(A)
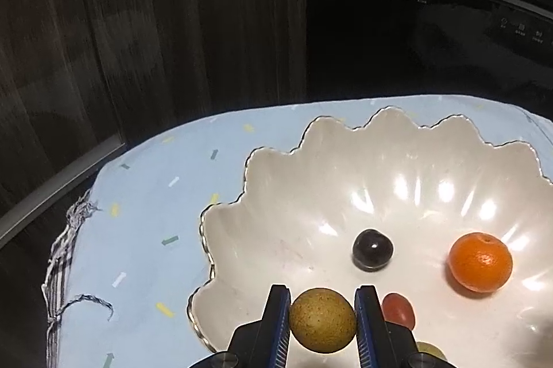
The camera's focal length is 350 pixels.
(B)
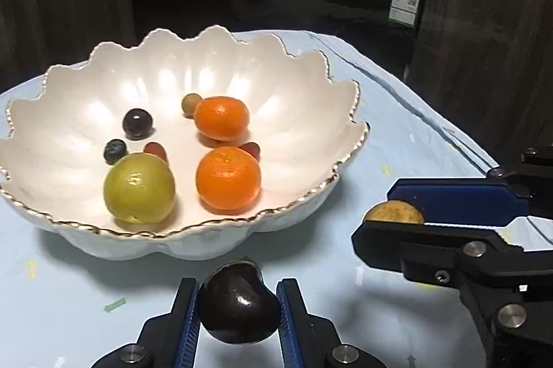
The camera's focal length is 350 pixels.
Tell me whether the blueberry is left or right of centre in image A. right
